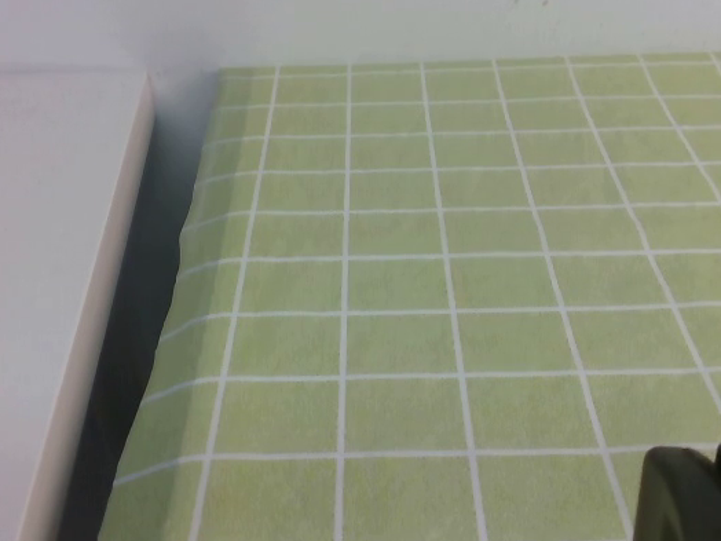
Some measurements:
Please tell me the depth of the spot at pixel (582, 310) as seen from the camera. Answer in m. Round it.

Around 0.37 metres

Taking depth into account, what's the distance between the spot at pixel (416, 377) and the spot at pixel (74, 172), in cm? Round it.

Around 26 centimetres

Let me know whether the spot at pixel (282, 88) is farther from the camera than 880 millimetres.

No

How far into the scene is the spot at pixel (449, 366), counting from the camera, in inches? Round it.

Around 13 inches

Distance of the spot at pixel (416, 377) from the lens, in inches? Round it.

Around 13 inches

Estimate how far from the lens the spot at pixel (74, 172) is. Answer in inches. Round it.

Around 19 inches

